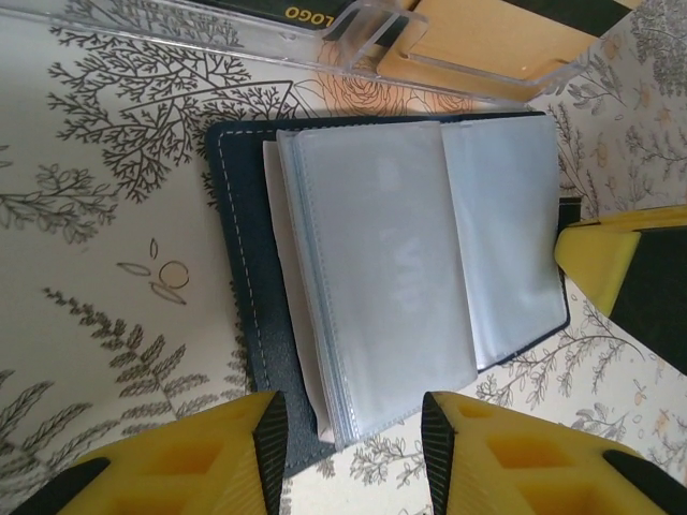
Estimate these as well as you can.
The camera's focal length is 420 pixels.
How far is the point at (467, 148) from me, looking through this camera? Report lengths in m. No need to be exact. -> About 0.16 meters.
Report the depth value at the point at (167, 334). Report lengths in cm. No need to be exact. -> About 11 centimeters.
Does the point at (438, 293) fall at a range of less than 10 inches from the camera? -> Yes.
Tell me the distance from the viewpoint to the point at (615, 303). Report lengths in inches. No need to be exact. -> About 6 inches.
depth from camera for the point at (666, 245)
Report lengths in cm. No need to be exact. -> About 14 centimeters.
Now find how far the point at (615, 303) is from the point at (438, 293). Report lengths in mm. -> About 73 millimeters.
